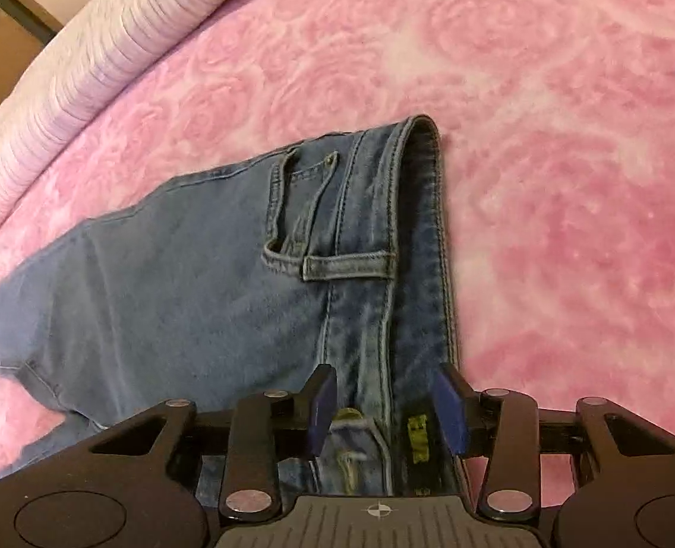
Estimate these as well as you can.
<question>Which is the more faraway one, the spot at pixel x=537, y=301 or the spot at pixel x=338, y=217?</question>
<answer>the spot at pixel x=338, y=217</answer>
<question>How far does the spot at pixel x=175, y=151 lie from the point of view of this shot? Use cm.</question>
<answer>about 42.0 centimetres</answer>
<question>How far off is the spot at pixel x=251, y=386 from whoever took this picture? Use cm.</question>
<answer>about 22.8 centimetres</answer>
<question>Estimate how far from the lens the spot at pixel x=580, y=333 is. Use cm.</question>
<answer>about 16.4 centimetres</answer>
